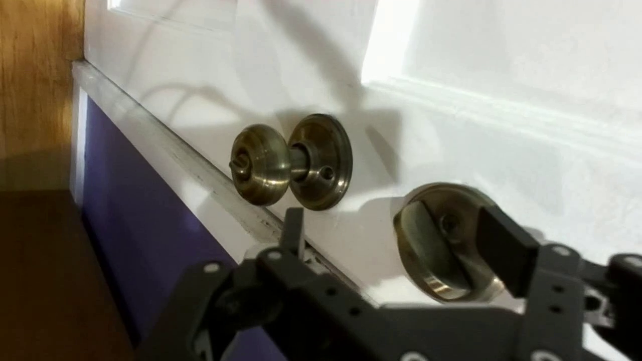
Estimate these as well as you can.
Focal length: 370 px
grip width for the round knob: 3.7cm
the top lock vs the round knob closest: the top lock
